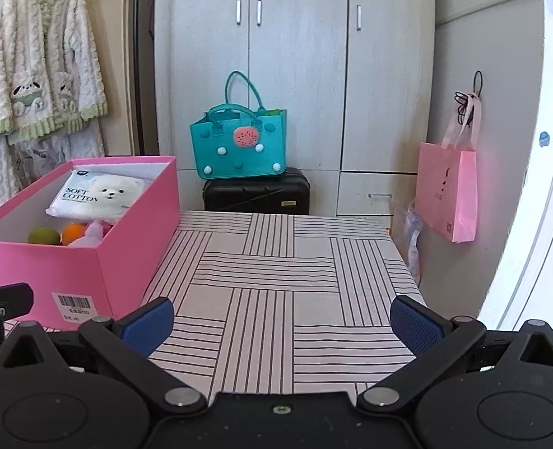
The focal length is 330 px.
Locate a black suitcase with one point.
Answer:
(256, 190)

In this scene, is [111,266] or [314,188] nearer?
[111,266]

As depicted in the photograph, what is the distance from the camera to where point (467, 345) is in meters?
0.070

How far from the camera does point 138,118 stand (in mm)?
1323

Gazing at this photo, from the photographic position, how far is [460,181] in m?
0.798

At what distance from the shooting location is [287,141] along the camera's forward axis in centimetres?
121.6

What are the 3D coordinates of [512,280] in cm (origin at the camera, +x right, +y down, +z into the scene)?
(61.3, 14.7, 71.2)

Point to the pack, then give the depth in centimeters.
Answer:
(97, 190), 43.2 centimeters

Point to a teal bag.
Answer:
(240, 141)

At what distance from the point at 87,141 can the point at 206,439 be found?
145.4cm

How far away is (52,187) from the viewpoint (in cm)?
44.4

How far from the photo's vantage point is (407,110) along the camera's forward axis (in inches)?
45.57

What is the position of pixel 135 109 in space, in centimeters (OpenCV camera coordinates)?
(-60.1, -48.8, 128.6)

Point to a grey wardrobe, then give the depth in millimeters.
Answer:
[298,47], 1061 millimeters

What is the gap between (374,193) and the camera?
51.63 inches

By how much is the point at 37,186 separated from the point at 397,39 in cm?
118.9

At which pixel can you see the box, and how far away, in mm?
(72, 268), 258 mm

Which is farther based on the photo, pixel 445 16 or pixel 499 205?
pixel 445 16

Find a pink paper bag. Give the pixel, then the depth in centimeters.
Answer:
(448, 185), 88.6 centimeters

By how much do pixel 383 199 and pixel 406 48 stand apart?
613 mm

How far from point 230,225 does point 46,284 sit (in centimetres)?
31.4

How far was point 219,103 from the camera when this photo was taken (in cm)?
114.9

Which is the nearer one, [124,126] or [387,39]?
[387,39]
